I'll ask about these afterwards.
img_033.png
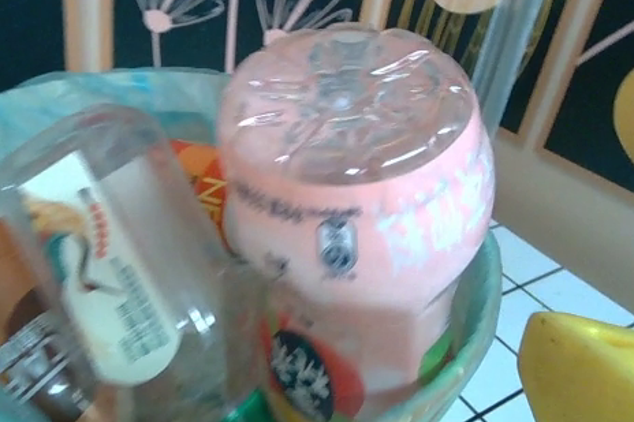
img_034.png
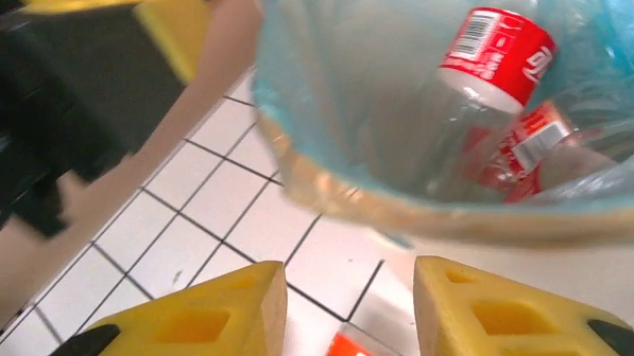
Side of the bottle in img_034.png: right.
